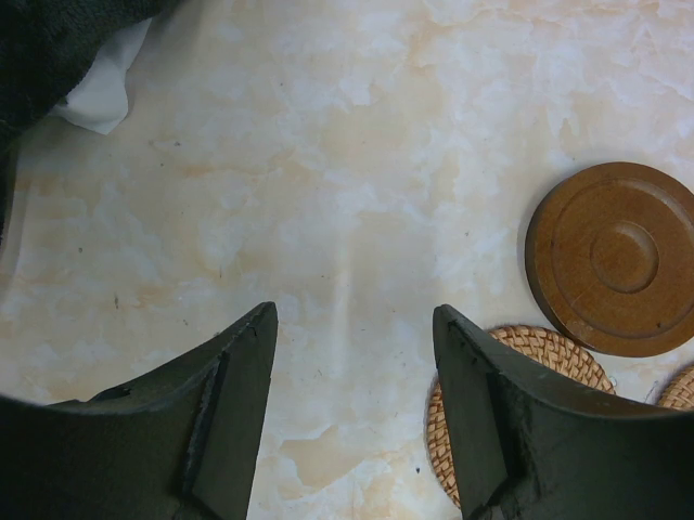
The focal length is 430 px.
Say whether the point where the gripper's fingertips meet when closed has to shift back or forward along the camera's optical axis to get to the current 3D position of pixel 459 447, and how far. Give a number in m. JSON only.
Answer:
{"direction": "back", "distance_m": 0.038}

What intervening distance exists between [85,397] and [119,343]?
1.23 inches

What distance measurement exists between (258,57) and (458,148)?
0.416ft

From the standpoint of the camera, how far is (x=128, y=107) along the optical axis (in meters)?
0.235

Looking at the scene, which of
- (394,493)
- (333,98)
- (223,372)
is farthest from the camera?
(333,98)

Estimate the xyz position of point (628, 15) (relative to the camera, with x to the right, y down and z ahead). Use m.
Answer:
(0.172, -0.153, 0.262)

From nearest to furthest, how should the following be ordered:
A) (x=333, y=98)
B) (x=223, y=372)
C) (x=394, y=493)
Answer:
(x=223, y=372) → (x=394, y=493) → (x=333, y=98)

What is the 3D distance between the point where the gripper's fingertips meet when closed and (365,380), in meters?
0.089

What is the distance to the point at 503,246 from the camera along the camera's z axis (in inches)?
9.41

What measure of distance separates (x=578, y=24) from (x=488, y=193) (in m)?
0.125

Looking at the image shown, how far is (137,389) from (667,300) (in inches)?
10.42

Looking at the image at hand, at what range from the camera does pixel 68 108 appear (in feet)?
0.628

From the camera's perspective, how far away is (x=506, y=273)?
0.779ft

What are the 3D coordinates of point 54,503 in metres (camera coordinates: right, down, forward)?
(-0.033, 0.027, 0.046)

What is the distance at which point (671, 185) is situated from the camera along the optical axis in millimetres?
239

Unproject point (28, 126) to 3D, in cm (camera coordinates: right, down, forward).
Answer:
(-13.0, -5.4, 16.8)

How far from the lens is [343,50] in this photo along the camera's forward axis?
0.247 metres

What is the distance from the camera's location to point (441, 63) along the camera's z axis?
0.820 feet

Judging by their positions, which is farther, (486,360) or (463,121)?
(463,121)

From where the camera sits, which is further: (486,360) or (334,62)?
(334,62)

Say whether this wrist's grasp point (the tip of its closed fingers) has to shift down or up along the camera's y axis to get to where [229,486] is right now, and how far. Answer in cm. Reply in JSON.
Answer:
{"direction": "down", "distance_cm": 3.3}

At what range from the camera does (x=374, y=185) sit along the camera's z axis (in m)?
0.238

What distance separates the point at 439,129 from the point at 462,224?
5.7 cm

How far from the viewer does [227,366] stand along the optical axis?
9.4cm

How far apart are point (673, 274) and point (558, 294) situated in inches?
2.73

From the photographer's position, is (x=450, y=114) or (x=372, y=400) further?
(x=450, y=114)

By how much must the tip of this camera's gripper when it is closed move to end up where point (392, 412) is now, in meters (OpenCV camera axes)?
(0.020, 0.061, 0.075)
